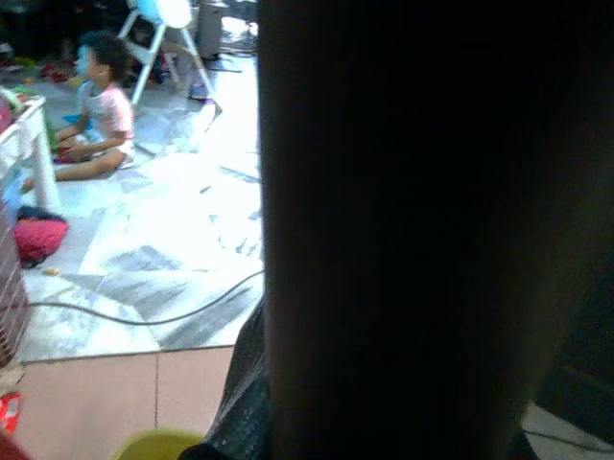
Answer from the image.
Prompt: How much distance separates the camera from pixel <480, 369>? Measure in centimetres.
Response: 6.6cm

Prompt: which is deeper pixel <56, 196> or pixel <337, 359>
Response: Pixel <56, 196>

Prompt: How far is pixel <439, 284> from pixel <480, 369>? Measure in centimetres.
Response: 1.8cm

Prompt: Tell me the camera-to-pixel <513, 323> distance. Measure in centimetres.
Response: 6.3cm

